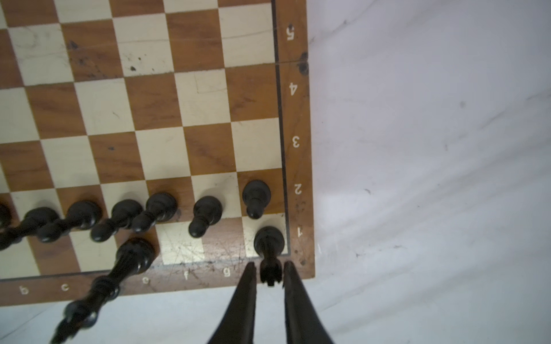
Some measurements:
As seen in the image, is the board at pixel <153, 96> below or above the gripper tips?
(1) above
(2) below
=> (1) above
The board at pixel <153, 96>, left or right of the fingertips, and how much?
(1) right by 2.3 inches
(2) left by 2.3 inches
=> (2) left by 2.3 inches
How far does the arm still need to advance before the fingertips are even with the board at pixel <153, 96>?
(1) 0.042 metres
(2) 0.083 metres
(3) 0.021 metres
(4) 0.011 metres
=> (1) 0.042 metres
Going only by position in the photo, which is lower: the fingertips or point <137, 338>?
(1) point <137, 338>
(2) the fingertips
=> (1) point <137, 338>
